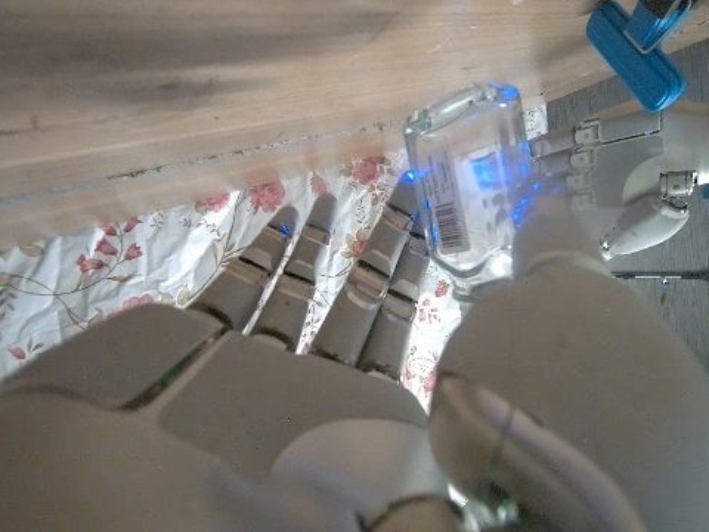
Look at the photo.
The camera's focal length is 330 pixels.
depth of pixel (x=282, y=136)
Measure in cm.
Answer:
28.8 cm
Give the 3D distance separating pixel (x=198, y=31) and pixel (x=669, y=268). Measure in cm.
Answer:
205.1 cm
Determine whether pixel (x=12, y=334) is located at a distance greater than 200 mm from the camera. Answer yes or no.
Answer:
yes
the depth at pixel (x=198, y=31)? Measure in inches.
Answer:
4.6 in
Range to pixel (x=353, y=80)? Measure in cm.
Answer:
20.7 cm
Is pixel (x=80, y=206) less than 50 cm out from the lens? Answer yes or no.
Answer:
yes
